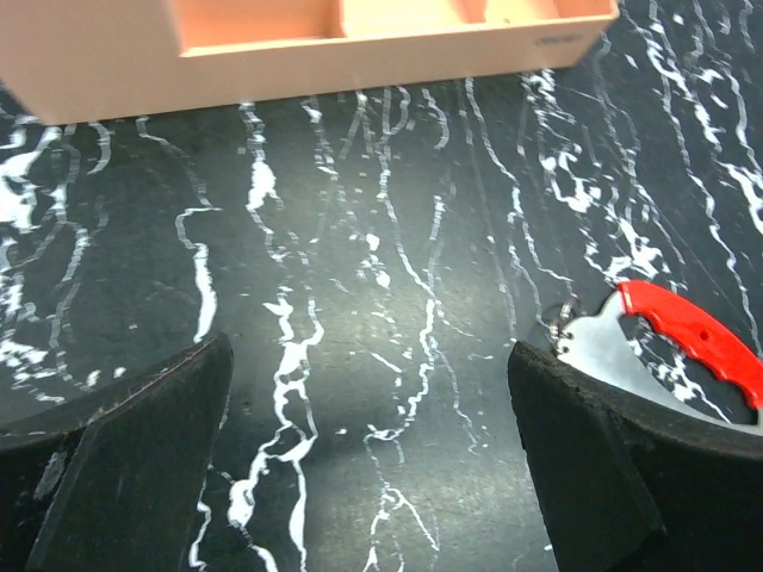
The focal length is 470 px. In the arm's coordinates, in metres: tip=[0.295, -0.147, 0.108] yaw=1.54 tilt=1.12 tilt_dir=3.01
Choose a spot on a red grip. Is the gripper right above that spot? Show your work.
Red grip: at (706, 340)
Where the gripper would land: (335, 369)
Offset right in the picture ≈ 0.219 m
Offset up in the picture ≈ 0.020 m
Picture right, in the arm's axes = (cos(yaw), sin(yaw)) = (cos(1.54), sin(1.54)) = (0.031, 1.000)
Picture up, in the arm's axes = (-sin(yaw), cos(yaw)) = (-1.000, 0.031)
Move = offset right × picture right + offset up × picture up = 0.219 × (0.031, 1.000) + 0.020 × (-1.000, 0.031) = (-0.013, 0.220) m
Target = tip + move = (0.295, -0.147) + (-0.013, 0.220) = (0.282, 0.073) m
Length of the move = √((-0.013)² + 0.220²) = 0.220 m
Lined up (within 0.02 m)? 0.220 ≥ 0.02, so no
